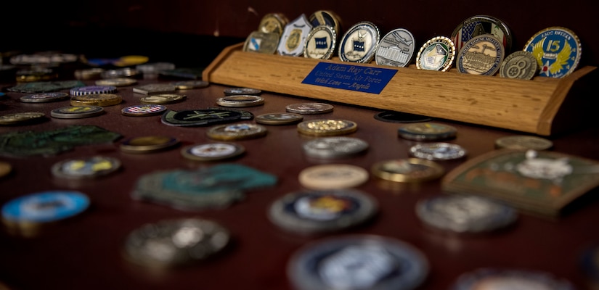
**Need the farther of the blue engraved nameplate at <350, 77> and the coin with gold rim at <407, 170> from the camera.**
blue engraved nameplate

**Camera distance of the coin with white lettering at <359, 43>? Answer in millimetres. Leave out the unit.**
690

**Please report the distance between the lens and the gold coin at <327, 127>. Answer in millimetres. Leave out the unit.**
558

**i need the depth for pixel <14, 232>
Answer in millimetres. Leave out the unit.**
425

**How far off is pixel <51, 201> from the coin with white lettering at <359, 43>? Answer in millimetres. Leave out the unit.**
322

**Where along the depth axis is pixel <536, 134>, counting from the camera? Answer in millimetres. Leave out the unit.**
547

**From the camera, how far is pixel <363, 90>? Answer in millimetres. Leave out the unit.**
642

